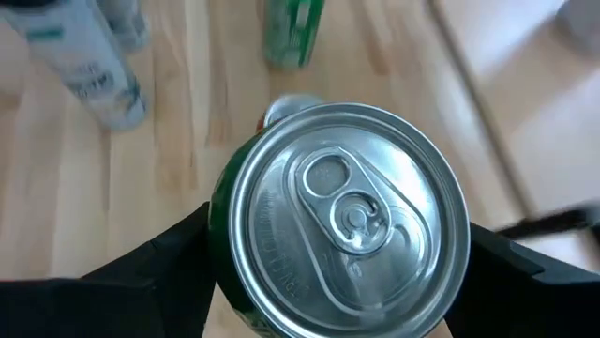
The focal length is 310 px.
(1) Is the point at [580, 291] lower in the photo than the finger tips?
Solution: yes
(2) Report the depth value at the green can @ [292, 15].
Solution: 30.9 centimeters
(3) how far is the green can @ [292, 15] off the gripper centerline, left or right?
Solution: left by 1.7 centimeters
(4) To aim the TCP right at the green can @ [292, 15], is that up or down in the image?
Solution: up
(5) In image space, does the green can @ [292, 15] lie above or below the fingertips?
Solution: above
